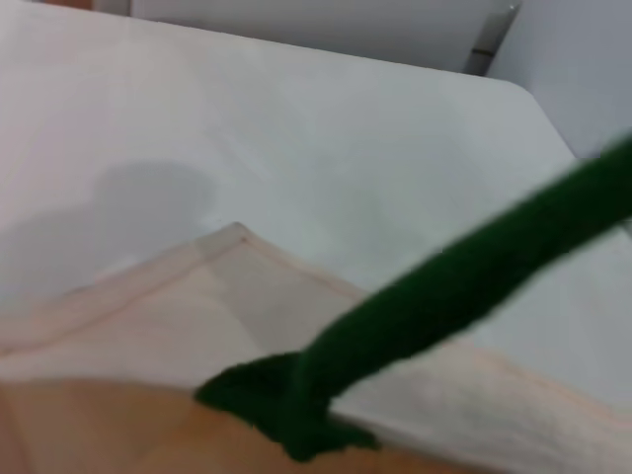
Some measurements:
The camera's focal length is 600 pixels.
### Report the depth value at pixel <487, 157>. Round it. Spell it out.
Fifty-five centimetres

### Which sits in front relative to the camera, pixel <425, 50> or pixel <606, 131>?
Pixel <606, 131>

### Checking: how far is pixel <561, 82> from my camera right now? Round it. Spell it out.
Sixty-three centimetres

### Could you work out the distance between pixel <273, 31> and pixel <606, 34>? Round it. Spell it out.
Thirty-three centimetres

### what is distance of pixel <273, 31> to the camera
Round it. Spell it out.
Sixty-three centimetres

